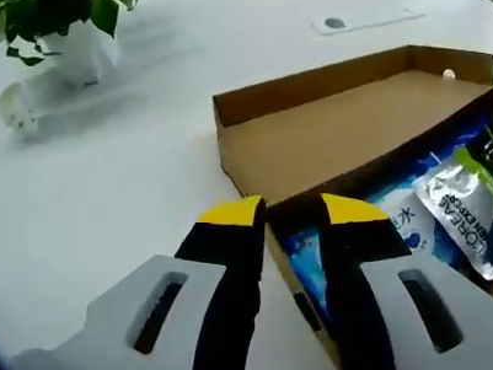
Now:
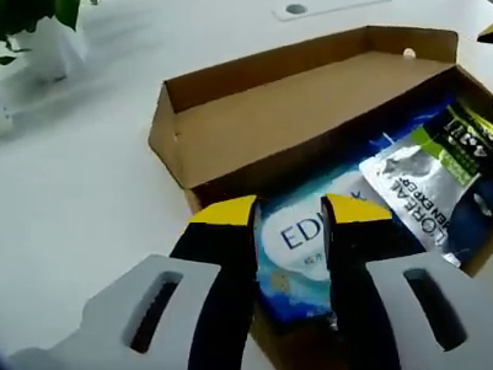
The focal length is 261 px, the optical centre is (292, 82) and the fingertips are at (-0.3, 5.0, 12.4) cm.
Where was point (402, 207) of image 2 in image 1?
[449, 221]
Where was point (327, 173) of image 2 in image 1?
[379, 190]
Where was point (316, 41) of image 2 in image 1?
[363, 59]
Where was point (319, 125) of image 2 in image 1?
[377, 147]
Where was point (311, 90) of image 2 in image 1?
[357, 107]
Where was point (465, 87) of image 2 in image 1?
out of view
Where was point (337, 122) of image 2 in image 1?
[396, 143]
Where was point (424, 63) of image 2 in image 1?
[464, 84]
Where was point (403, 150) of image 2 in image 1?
[449, 169]
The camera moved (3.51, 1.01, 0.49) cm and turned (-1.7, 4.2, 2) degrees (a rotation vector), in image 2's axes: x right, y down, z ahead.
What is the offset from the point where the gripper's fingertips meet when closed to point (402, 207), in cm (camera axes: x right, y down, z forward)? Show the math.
Same point in image 1: (449, 221)
Lens distortion: too large to triangulate
Depth by eye ≈ 16.5 cm
Right of the camera ≈ 8.1 cm
Down from the camera ≈ 9.2 cm
From the fingertips = (right, down, depth) − fingertips = (8.1, 9.2, 16.5) − (-0.3, 5.0, 12.4) = (8.4, 4.2, 4.1) cm
Is that point where the fingertips would close? no
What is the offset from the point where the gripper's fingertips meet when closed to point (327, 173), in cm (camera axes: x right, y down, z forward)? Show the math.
Same point in image 1: (379, 190)
Lens distortion: too large to triangulate
Depth by eye ≈ 20.9 cm
Right of the camera ≈ 2.9 cm
Down from the camera ≈ 7.7 cm
From the fingertips = (right, down, depth) − fingertips = (2.9, 7.7, 20.9) − (-0.3, 5.0, 12.4) = (3.2, 2.7, 8.5) cm
Is that point where the fingertips would close? no
